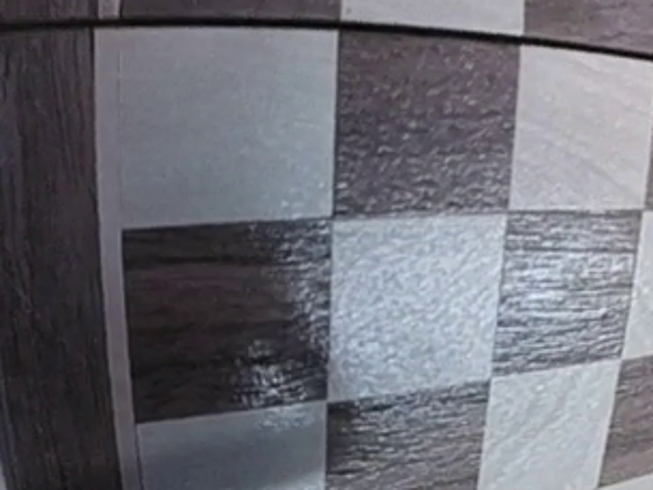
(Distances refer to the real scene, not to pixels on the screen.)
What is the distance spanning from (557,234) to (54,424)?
88mm

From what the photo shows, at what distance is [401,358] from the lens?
12.2cm

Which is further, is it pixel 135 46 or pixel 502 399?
pixel 502 399

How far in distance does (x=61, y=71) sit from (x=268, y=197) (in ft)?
0.112

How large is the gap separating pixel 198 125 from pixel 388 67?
1.14 inches

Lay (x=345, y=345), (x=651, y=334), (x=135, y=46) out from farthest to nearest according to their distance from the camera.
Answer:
(x=651, y=334) → (x=345, y=345) → (x=135, y=46)

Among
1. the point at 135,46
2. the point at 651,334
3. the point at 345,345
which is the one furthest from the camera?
the point at 651,334

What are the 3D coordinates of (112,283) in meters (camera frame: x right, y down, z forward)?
(-0.030, 0.005, 0.103)

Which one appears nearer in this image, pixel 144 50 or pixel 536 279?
pixel 144 50

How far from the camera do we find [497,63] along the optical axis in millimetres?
115

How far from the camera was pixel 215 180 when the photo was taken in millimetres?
105

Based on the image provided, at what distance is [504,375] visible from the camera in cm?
13.0

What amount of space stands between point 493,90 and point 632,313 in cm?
5.4

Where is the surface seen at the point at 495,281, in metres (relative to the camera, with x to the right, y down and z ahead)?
(0.028, 0.006, 0.124)

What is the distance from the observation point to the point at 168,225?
10.4cm

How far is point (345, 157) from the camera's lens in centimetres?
11.0

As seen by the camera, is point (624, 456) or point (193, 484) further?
point (624, 456)

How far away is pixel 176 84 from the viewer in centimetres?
10.0

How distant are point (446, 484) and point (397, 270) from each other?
0.043 meters

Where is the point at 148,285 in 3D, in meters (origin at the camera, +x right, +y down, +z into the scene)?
(-0.025, 0.005, 0.105)

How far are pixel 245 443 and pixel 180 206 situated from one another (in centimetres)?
3.9

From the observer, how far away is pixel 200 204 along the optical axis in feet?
0.343

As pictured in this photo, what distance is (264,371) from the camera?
0.114m
